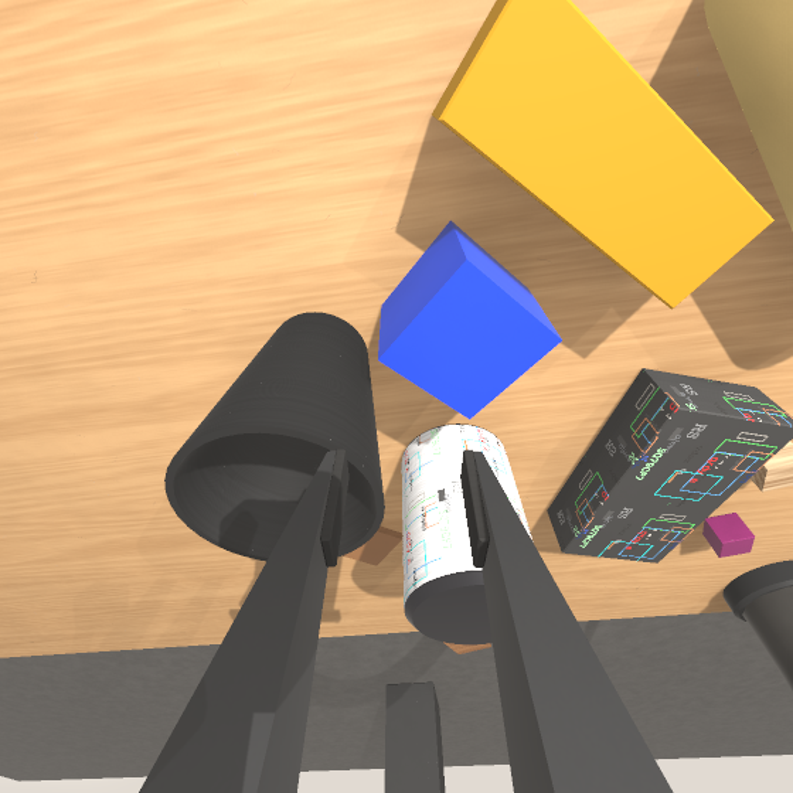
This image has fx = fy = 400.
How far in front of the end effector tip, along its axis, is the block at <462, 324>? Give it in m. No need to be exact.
0.08m

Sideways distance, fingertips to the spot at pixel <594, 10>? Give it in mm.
68mm right

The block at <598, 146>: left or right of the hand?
Right

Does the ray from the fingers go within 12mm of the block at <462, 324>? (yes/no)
No

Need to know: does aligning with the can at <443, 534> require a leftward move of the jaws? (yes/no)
No

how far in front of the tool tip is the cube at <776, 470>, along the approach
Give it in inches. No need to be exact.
4in

